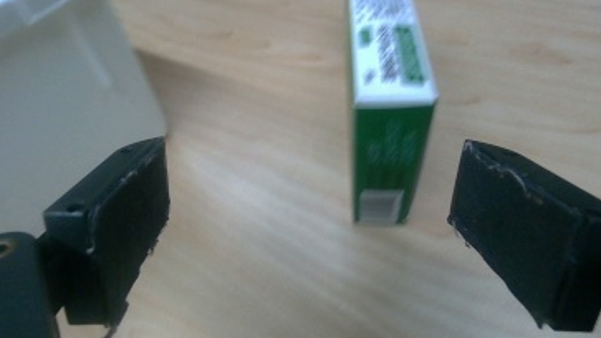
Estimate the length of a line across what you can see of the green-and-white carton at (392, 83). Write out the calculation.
True span ≈ 2.9 cm
Edges: (351, 85), (433, 82)
Span in pixels = √((433 - 351)² + (85 - 82)²) = 82 px
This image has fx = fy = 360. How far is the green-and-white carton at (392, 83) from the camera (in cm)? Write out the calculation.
Depth = focal length · true span / span in pixels = 360 · 2.9 / 82 = 12.7 cm
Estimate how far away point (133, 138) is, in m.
0.220
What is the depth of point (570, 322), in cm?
6.7
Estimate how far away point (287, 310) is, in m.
0.172
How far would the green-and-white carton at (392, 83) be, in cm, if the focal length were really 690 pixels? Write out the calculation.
Depth = focal length · true span / span in pixels = 690 · 2.9 / 82 = 24.4 cm
